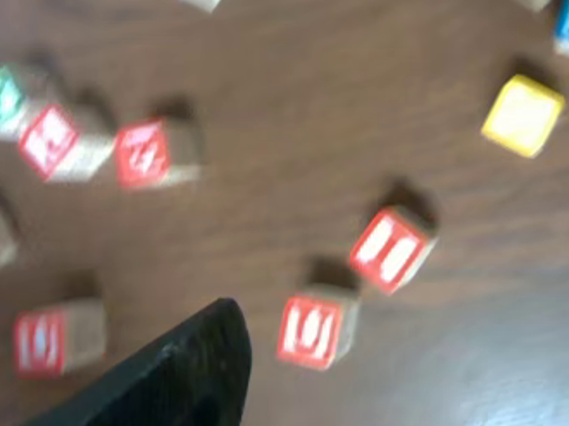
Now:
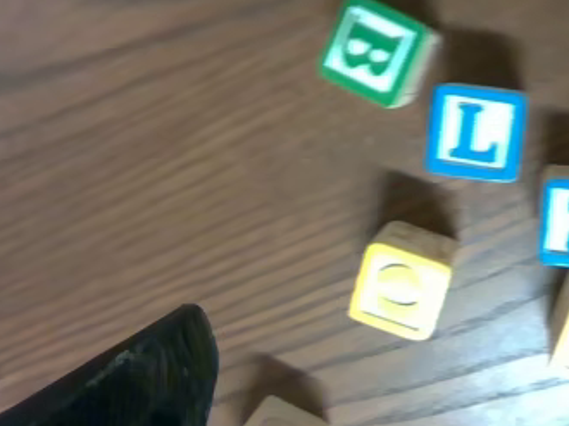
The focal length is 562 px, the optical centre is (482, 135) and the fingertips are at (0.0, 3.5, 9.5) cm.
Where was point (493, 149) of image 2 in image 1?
out of view
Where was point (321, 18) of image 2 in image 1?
out of view
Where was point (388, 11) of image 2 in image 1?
out of view
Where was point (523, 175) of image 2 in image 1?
out of view
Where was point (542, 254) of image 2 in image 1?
out of view
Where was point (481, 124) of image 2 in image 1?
out of view
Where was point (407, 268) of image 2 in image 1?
[529, 102]
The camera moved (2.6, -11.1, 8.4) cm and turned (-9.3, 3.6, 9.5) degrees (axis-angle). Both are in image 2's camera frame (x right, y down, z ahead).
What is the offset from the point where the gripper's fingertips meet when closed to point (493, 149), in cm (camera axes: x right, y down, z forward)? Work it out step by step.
Same point in image 1: out of view, so can't triangulate
Estimated depth ≈ 18.6 cm
Right of the camera = (x − centre x) × depth / focal length = (493 − 482) × 18.6 / 562 = 0.4 cm
Down from the camera = (y − centre y) × depth / focal length = (149 − 135) × 18.6 / 562 = 0.5 cm
From the fingertips = (right, down, depth) − fingertips = (0.4, 0.5, 18.6) − (0.0, 3.5, 9.5) = (0.4, -3.0, 9.1) cm
If I closed now, would that point be between the fingertips? no
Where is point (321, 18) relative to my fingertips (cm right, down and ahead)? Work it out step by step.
Same point in image 1: out of view, so can't triangulate
Estimated depth ≈ 21.5 cm
Right of the camera = (x − centre x) × depth / focal length = (321 − 482) × 21.5 / 562 = -6.2 cm
Down from the camera = (y − centre y) × depth / focal length = (18 − 135) × 21.5 / 562 = -4.5 cm
From the fingertips = (right, down, depth) − fingertips = (-6.2, -4.5, 21.5) − (0.0, 3.5, 9.5) = (-6.2, -8.0, 12.0) cm
If I closed now, would that point be between the fingertips? no
